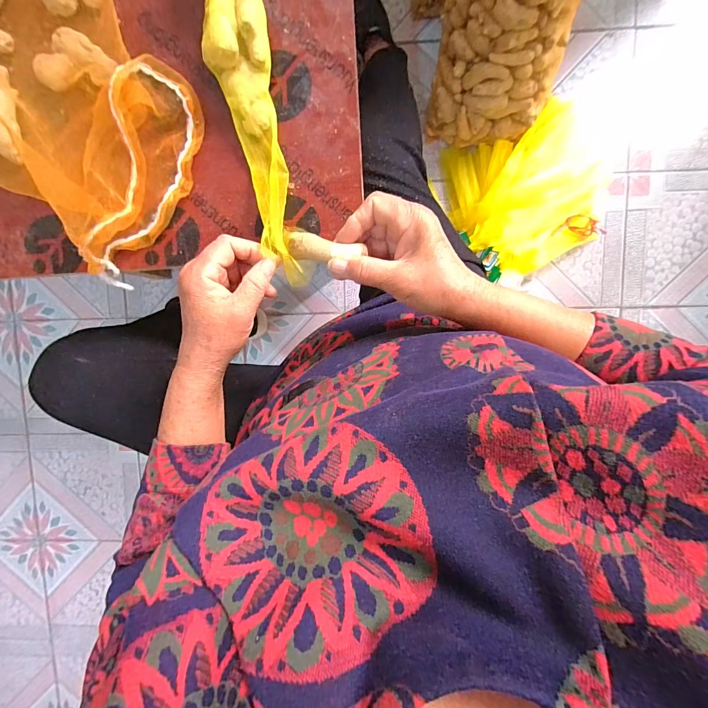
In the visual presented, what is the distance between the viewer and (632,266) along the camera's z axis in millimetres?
829

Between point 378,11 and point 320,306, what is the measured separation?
613 mm

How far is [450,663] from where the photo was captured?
0.400ft

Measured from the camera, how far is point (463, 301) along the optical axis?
27.3cm

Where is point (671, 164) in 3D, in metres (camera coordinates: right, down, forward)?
(0.741, -0.444, 0.806)

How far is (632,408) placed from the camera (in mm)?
136

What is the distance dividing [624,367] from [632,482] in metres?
0.19

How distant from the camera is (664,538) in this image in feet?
0.42

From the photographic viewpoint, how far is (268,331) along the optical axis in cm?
87.2

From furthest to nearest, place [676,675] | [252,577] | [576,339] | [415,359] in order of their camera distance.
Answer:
[576,339] > [415,359] > [252,577] > [676,675]

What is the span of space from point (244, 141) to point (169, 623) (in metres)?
0.41

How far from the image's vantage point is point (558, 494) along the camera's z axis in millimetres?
145

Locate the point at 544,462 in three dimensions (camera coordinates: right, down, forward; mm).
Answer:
(80, 45, 145)

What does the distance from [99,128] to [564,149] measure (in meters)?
0.90

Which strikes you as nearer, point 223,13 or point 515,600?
point 515,600

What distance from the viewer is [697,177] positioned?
0.81 m

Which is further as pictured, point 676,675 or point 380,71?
point 380,71

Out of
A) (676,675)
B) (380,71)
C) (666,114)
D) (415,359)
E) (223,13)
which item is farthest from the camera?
(666,114)

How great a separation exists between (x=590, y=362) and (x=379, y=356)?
0.593ft

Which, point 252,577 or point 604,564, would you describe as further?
point 252,577

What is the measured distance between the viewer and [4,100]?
37.3 centimetres

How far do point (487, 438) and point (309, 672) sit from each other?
11.9 centimetres

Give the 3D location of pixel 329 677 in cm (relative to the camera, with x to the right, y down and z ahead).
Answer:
(-1.0, 13.1, 13.9)
